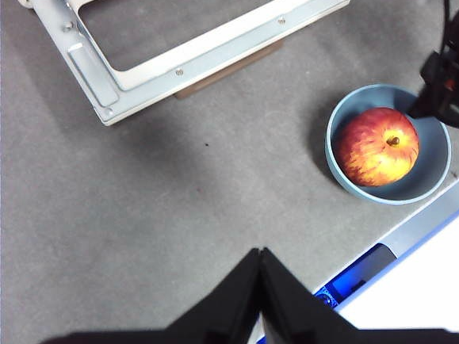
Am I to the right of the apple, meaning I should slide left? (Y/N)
N
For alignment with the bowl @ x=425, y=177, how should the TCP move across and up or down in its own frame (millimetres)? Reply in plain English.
Shift 165 millimetres right and 46 millimetres down.
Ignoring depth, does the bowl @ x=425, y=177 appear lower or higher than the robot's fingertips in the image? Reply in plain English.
In the image, the bowl @ x=425, y=177 appears higher than the robot's fingertips.
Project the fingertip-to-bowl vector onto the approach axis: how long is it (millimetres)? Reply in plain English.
Approximately 226 millimetres.
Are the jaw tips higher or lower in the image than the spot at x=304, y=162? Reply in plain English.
The jaw tips are lower in the image.
